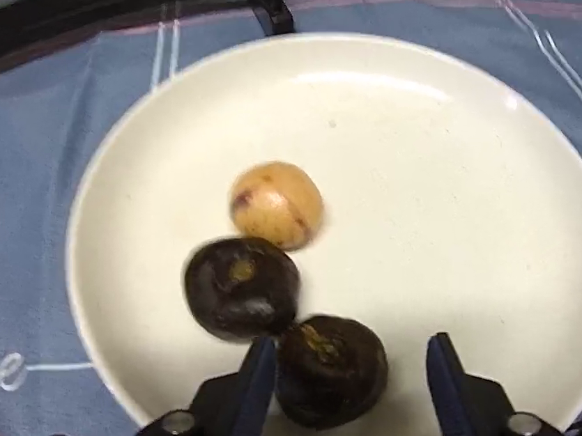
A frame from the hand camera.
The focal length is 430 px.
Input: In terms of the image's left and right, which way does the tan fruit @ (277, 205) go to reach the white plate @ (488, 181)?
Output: right
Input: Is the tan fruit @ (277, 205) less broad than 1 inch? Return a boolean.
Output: false
